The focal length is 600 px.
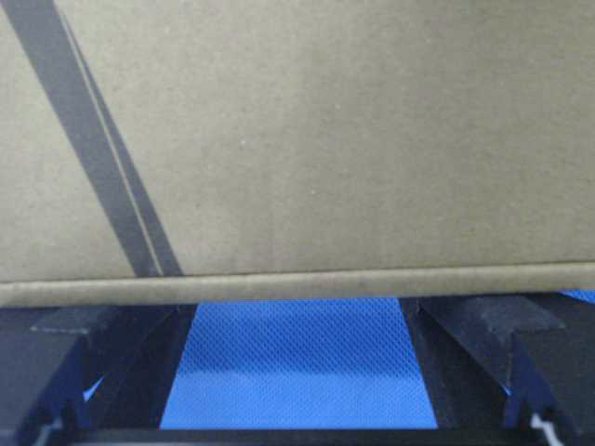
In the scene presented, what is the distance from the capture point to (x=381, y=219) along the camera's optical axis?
0.10m

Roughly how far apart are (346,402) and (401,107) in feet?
0.45

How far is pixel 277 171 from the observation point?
94 mm

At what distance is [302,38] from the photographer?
3.38 inches

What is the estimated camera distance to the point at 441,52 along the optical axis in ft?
0.28

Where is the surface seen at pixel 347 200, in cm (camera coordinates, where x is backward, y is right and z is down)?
(-9.7, 0.9, -0.5)

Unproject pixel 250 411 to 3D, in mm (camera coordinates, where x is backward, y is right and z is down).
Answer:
(-204, -15, 61)

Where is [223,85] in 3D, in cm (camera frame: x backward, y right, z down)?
(-8.9, -1.0, -2.1)

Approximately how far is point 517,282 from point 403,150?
31mm

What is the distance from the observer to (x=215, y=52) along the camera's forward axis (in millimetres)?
87

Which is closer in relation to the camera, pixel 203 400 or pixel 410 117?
pixel 410 117

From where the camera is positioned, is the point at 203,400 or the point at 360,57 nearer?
the point at 360,57

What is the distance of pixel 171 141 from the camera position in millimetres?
92

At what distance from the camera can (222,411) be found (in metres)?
0.20

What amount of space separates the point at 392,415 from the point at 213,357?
0.209 feet

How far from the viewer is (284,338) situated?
7.79 inches

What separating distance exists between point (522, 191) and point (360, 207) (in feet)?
0.09

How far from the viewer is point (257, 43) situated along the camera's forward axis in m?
0.09

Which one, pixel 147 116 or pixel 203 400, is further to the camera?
pixel 203 400

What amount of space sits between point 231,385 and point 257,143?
0.420 ft
